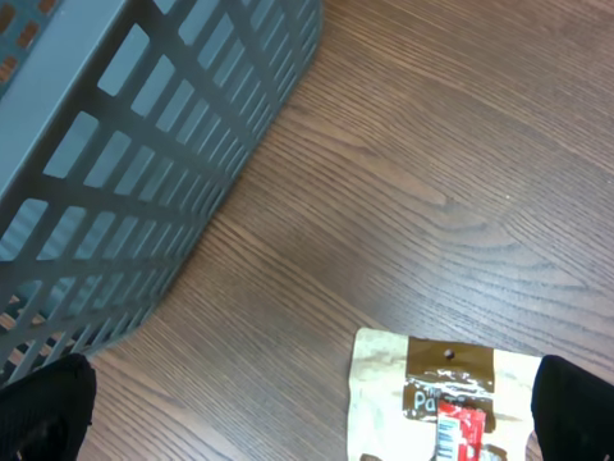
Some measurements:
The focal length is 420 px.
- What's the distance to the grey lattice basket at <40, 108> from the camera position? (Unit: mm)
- 128 mm.
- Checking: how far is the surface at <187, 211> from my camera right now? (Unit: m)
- It's about 0.295 m away.
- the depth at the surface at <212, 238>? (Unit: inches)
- 15.2 in from the camera.
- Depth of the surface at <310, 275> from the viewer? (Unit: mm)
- Depth: 373 mm.
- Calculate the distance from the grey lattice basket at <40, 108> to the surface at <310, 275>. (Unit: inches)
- That's roughly 10.7 in.
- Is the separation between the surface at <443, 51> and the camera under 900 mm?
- yes
